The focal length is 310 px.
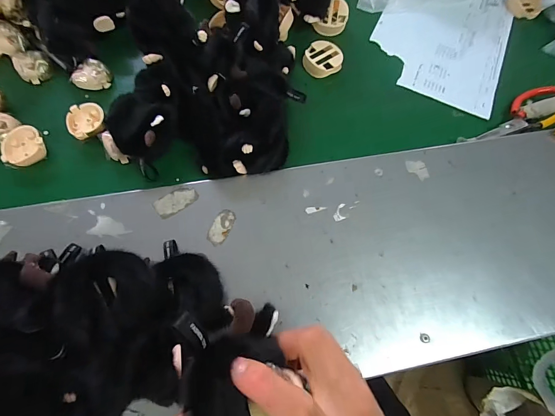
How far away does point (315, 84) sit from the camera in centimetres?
45.6

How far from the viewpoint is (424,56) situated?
0.488 metres

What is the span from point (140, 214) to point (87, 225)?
55 mm

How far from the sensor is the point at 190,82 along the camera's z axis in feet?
1.246

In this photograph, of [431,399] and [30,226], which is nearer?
[30,226]

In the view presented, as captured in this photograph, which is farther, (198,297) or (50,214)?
(50,214)

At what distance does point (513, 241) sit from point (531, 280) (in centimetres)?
4.6

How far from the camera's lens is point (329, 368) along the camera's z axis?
0.626ft

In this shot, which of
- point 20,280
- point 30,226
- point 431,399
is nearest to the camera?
point 20,280

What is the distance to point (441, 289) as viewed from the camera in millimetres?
334

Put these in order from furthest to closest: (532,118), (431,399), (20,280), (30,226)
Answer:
(431,399)
(532,118)
(30,226)
(20,280)

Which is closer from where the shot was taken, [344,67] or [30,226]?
[30,226]

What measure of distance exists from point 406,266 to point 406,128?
20.8 cm

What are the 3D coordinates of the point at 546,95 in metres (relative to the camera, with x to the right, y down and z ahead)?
(0.395, -0.166, 0.450)

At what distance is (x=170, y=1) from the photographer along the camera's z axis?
0.375 meters

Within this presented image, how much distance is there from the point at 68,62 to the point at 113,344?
1.269 ft

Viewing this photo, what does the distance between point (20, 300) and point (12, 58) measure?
0.372 meters

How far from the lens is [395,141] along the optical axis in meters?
0.432

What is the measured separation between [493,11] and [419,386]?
2.631ft

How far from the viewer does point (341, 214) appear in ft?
1.177

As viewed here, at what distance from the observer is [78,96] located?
42.5 cm

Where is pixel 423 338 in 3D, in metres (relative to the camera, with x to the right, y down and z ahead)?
(0.151, 0.135, 0.315)

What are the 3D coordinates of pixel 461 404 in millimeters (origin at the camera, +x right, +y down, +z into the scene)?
(398, 425, 663)
